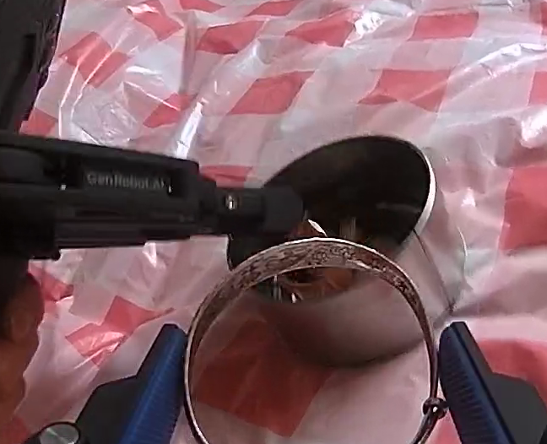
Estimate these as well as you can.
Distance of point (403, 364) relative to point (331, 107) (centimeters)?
The distance is about 20.3 cm.
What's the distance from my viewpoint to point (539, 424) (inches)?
The depth is 2.9 in.
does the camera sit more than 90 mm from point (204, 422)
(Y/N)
Y
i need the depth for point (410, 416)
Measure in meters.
It's about 0.174 m away.
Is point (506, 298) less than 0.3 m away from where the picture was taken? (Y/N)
Y
